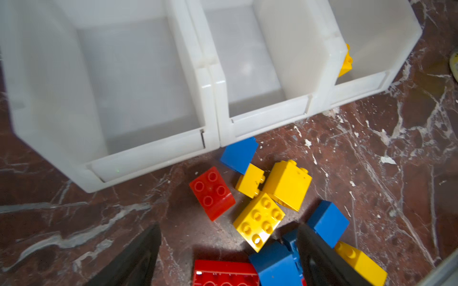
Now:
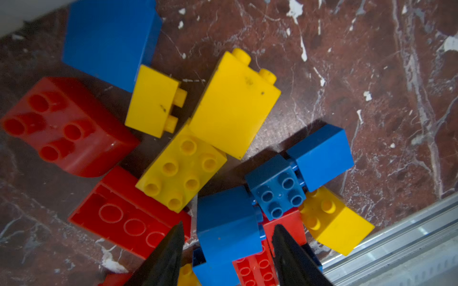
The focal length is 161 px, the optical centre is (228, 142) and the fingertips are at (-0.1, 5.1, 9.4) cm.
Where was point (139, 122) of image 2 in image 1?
[244, 189]
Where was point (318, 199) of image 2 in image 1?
[342, 251]
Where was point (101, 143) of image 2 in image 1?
[228, 198]
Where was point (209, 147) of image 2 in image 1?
[276, 205]
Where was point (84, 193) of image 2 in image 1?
[195, 235]
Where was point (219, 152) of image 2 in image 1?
[281, 209]
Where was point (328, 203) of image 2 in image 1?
[350, 251]
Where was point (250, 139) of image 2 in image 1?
[301, 201]
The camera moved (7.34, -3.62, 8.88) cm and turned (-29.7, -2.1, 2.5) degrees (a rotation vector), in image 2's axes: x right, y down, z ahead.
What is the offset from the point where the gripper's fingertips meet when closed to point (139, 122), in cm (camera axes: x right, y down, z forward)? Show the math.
Match in image 1: (244, 189)
Lens distortion: small
Without the rotation = (244, 189) rotated by (29.7, 2.1, -2.5) degrees = (250, 103)
Shift in x = 250 - 139 = 111 px
Pixels from centre = 250 - 228 = 22 px
Depth = (focal length · move right - pixels from centre · move ahead) / shift = (161 · 7.34 - 22 · 8.88) / 111 = (1181.74 - 195.36) / 111 = 986.38 / 111 = 8.9 cm
Right of the camera = (x - centre x) · depth / focal length = (139 - 228) · 8.9 / 161 = -4.9 cm
Down from the camera = (y - centre y) · depth / focal length = (122 - 142) · 8.9 / 161 = -1.1 cm
Offset = (right, down, depth) - fingertips = (-4.9, -1.1, 8.9) - (-0.1, 5.1, 9.4) = (-4.8, -6.2, -0.5) cm
Would closing now pinch that exact spot? no
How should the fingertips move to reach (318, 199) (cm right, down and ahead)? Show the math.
Match in image 1: (342, 251)
Lens distortion: small, but non-square pixels can throw off triangulation
Estimated depth ≈ 12.7 cm
Right of the camera ≈ 7.1 cm
Down from the camera ≈ 4.2 cm
Offset = (right, down, depth) - fingertips = (7.1, 4.2, 12.7) - (-0.1, 5.1, 9.4) = (7.2, -0.9, 3.3) cm
Would closing now pinch that exact spot? no
